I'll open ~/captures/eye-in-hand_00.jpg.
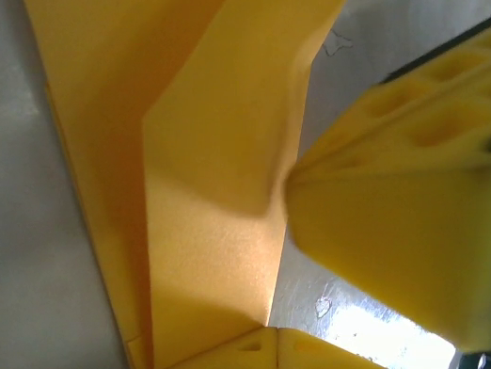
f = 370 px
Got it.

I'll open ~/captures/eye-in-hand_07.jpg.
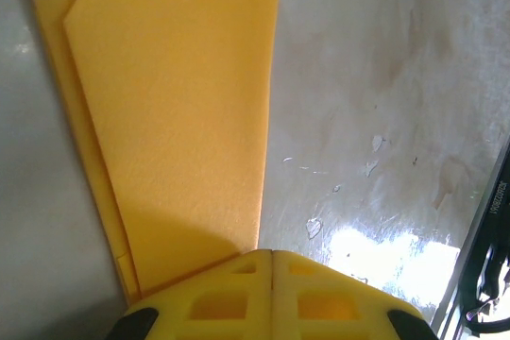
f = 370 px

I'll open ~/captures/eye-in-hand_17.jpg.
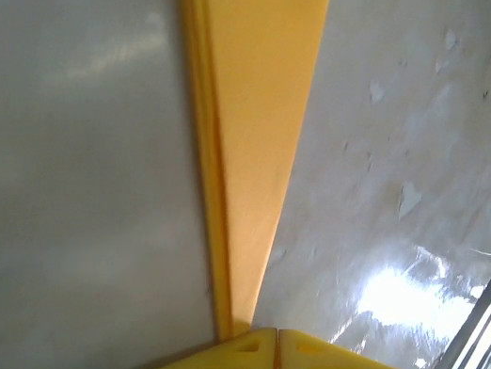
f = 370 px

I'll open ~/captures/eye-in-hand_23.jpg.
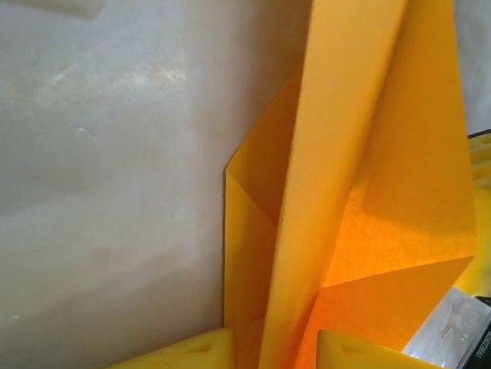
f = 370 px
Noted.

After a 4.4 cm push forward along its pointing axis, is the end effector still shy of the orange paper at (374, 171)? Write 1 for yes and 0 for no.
0

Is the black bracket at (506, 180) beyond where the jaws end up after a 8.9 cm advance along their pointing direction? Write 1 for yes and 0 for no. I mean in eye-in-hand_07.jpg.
1

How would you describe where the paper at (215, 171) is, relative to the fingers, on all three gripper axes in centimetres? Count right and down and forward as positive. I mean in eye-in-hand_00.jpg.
-1.1, -4.9, -0.5

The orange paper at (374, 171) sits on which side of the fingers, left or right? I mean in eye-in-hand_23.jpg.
right

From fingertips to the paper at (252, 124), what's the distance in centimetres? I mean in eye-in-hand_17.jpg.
5.5

